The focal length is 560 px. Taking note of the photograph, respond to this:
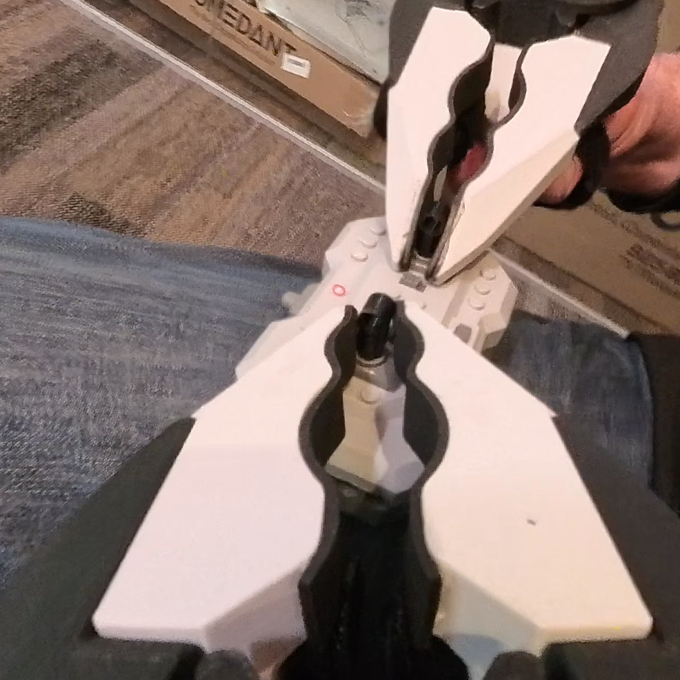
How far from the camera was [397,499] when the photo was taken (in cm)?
12.9

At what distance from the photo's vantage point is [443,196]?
198mm

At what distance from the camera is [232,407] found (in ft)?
0.320

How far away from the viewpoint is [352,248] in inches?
7.09

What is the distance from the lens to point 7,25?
1.235 meters

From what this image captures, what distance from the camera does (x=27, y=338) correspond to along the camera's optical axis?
17.8 cm

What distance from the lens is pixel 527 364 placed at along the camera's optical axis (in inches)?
8.39

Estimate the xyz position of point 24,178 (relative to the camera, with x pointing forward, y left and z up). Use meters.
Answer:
(1.035, 0.546, 0.277)

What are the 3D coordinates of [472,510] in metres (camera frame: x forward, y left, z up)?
(0.075, -0.019, -0.024)

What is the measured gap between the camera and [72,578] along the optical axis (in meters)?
0.069

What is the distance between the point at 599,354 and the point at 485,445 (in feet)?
0.538

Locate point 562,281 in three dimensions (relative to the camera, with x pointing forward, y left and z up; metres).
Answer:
(1.405, -0.583, 0.145)

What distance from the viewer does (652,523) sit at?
0.072 meters
